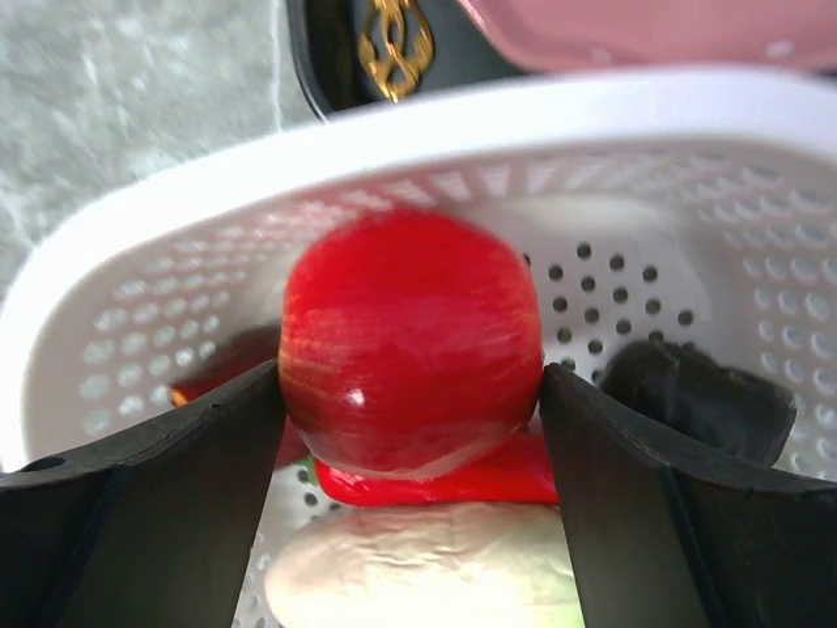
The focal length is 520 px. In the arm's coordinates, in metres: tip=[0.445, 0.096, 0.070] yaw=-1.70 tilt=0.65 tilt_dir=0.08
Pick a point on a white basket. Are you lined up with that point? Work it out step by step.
White basket: at (118, 301)
Where the gripper would land if lowered vertically: (409, 374)
Error right in the picture ≈ -0.082 m
Error up in the picture ≈ 0.023 m
Picture right, in the arm's axes = (cos(yaw), sin(yaw)) = (cos(-1.70), sin(-1.70)) = (-0.129, -0.992)
Picture up, in the arm's axes = (-sin(yaw), cos(yaw)) = (0.992, -0.129)
Move = error right × picture right + error up × picture up = -0.082 × (-0.129, -0.992) + 0.023 × (0.992, -0.129) = (0.033, 0.078) m
New position = tip + move = (0.445, 0.096) + (0.033, 0.078) = (0.478, 0.174) m
Distance to move = √(0.033² + 0.078²) = 0.085 m
Lined up (within 0.02 m)? 0.085 ≥ 0.02, so no
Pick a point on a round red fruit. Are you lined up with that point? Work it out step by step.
Round red fruit: at (412, 340)
Where the gripper would land if lowered vertically: (409, 374)
Error right in the picture ≈ 0.006 m
Error up in the picture ≈ 0.020 m
Picture right, in the arm's axes = (cos(yaw), sin(yaw)) = (cos(-1.70), sin(-1.70)) = (-0.129, -0.992)
Picture up, in the arm's axes = (-sin(yaw), cos(yaw)) = (0.992, -0.129)
Move = error right × picture right + error up × picture up = 0.006 × (-0.129, -0.992) + 0.020 × (0.992, -0.129) = (0.019, -0.009) m
New position = tip + move = (0.445, 0.096) + (0.019, -0.009) = (0.464, 0.087) m
Distance to move = √(0.019² + (-0.009)²) = 0.021 m
Lined up (within 0.02 m)? 0.021 ≥ 0.02, so no
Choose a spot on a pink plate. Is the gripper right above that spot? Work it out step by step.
Pink plate: at (654, 26)
Where the gripper would land if lowered vertically: (409, 374)
Error right in the picture ≈ 0.067 m
Error up in the picture ≈ 0.099 m
Picture right, in the arm's axes = (cos(yaw), sin(yaw)) = (cos(-1.70), sin(-1.70)) = (-0.129, -0.992)
Picture up, in the arm's axes = (-sin(yaw), cos(yaw)) = (0.992, -0.129)
Move = error right × picture right + error up × picture up = 0.067 × (-0.129, -0.992) + 0.099 × (0.992, -0.129) = (0.090, -0.079) m
New position = tip + move = (0.445, 0.096) + (0.090, -0.079) = (0.535, 0.017) m
Distance to move = √(0.090² + (-0.079)²) = 0.120 m
Lined up (within 0.02 m)? 0.120 ≥ 0.02, so no
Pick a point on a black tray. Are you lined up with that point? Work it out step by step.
Black tray: at (327, 66)
Where the gripper would land if lowered vertically: (409, 374)
Error right in the picture ≈ -0.033 m
Error up in the picture ≈ 0.092 m
Picture right, in the arm's axes = (cos(yaw), sin(yaw)) = (cos(-1.70), sin(-1.70)) = (-0.129, -0.992)
Picture up, in the arm's axes = (-sin(yaw), cos(yaw)) = (0.992, -0.129)
Move = error right × picture right + error up × picture up = -0.033 × (-0.129, -0.992) + 0.092 × (0.992, -0.129) = (0.096, 0.021) m
New position = tip + move = (0.445, 0.096) + (0.096, 0.021) = (0.541, 0.117) m
Distance to move = √(0.096² + 0.021²) = 0.098 m
Lined up (within 0.02 m)? 0.098 ≥ 0.02, so no
